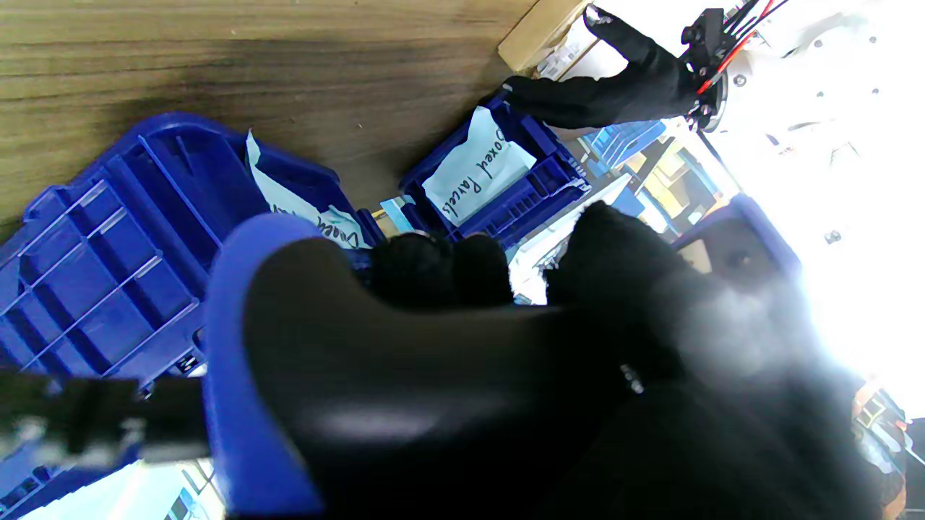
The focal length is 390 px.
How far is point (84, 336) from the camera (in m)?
0.19
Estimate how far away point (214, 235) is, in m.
0.18
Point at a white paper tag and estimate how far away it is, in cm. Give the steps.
Location: (486, 163)
Opposite edges: (433, 205), (504, 137)
Apparent size = sqrt((504 - 433)**2 + (205 - 137)**2) = 98 px
Real size ~ 12.7 cm
Distance = focal length * real size / apparent size = 390 * 12.7 / 98 = 50.5 cm
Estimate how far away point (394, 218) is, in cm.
57.1
